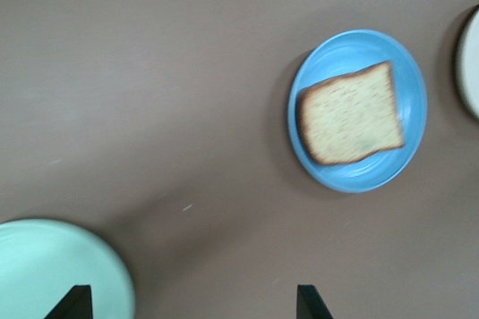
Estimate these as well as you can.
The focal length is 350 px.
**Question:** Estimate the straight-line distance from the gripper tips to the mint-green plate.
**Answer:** 279 mm

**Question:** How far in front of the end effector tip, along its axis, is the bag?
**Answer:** This photo doesn't show any bag.

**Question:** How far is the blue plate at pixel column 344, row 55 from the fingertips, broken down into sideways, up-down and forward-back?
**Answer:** 168 mm right, 170 mm up, 283 mm forward

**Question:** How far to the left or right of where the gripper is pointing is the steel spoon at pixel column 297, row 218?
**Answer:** This image doesn't seem to have a steel spoon in it.

